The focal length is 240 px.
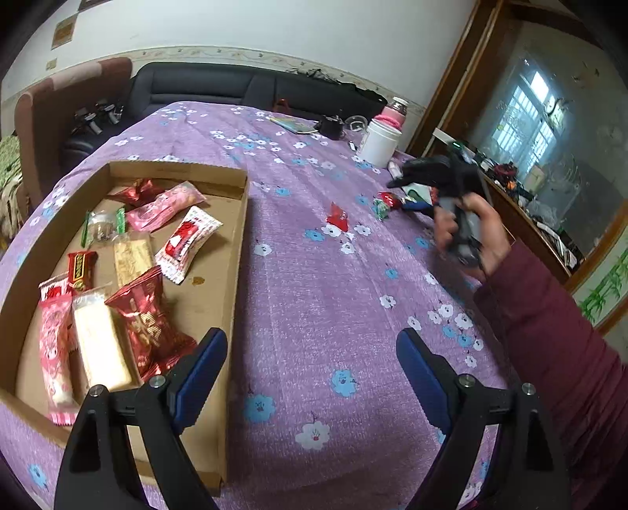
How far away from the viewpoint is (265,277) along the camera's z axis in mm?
224

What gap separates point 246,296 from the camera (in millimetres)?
203

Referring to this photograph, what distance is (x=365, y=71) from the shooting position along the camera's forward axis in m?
1.314

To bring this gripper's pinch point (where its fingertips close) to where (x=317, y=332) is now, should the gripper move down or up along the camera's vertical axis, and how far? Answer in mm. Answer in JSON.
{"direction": "down", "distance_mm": 24}

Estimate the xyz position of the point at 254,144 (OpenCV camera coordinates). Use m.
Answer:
(-0.109, -0.230, 0.413)

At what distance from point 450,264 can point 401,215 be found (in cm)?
12.4

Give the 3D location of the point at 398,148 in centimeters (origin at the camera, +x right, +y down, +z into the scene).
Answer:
(69.3, -93.0, 168.6)

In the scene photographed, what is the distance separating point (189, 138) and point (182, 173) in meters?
0.186

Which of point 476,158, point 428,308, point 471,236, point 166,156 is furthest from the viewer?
point 476,158

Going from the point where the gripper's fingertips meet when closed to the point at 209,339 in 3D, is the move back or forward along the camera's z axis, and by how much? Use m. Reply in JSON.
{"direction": "back", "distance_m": 0.035}

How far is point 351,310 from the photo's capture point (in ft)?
0.753

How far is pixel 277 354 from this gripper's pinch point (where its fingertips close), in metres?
0.064

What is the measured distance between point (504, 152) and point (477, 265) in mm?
1430

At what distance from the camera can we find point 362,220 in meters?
0.341

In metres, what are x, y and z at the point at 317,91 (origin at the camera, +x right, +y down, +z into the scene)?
(0.034, -1.111, 1.261)

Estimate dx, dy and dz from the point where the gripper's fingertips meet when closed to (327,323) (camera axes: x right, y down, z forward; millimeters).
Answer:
(14, 19, 81)

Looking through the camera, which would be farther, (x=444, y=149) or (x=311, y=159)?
(x=444, y=149)

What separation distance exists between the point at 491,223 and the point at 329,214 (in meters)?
0.216

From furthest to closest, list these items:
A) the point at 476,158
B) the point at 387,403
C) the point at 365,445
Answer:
the point at 476,158, the point at 387,403, the point at 365,445

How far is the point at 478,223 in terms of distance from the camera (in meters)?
0.232

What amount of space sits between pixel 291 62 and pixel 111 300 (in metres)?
1.785

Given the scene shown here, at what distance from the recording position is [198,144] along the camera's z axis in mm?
359

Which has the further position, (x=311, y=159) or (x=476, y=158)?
(x=476, y=158)

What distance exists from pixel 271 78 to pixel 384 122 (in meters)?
1.063

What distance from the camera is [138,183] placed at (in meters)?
0.204

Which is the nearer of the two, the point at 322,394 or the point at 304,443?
the point at 304,443

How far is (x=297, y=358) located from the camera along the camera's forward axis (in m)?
0.180
